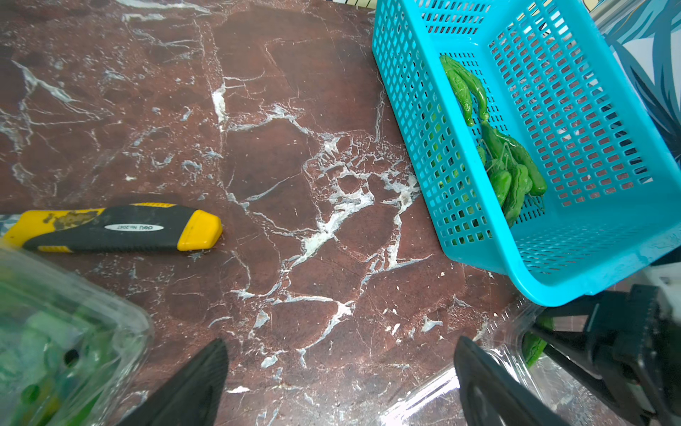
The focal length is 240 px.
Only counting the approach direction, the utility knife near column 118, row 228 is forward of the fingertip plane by 9 cm.
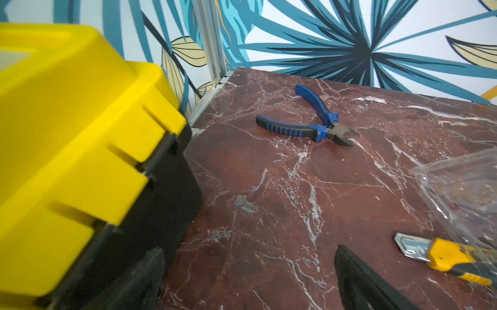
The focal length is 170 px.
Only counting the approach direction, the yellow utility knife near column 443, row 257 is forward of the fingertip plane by 4 cm.
